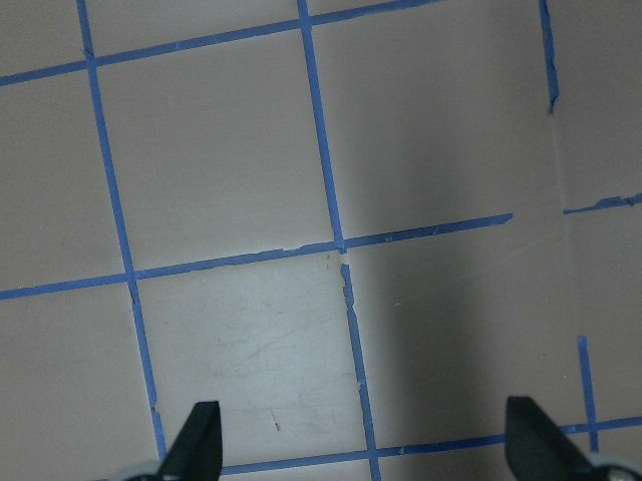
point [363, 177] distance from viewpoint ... 19.8 inches
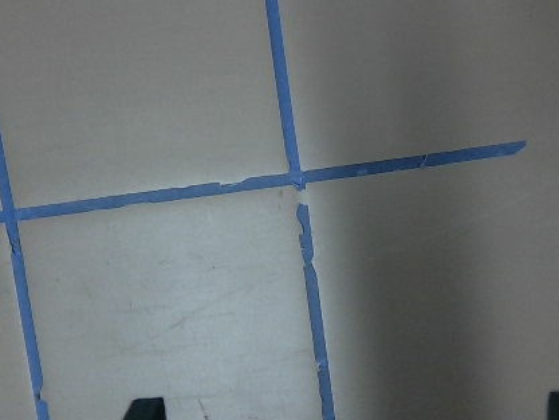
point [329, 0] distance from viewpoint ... 19.2 inches
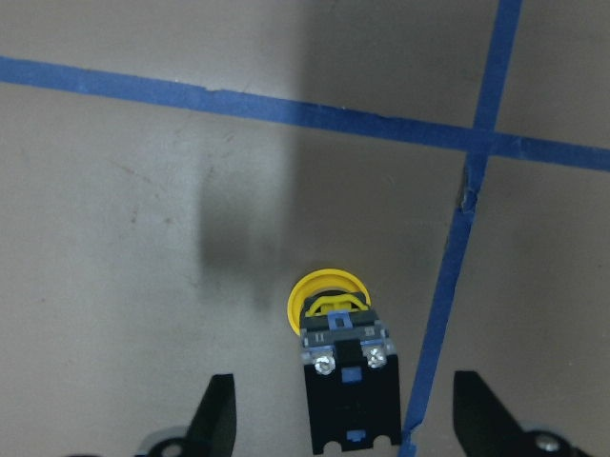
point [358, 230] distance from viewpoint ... 8.0 inches
